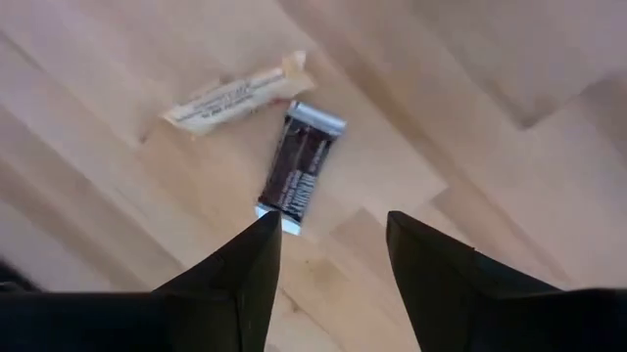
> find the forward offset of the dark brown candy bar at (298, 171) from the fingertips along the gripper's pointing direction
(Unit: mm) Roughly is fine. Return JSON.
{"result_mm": 73}
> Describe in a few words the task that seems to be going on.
Picking up a small wrapped item
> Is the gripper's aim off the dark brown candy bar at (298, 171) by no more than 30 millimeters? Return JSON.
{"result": true}
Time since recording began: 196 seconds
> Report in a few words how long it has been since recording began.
196 seconds
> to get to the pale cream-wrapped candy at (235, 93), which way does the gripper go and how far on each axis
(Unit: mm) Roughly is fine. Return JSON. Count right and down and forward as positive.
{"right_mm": -50, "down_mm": -37, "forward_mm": 71}
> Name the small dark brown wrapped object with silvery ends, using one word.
Candy
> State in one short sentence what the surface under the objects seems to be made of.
The surface seems to be made of wood.
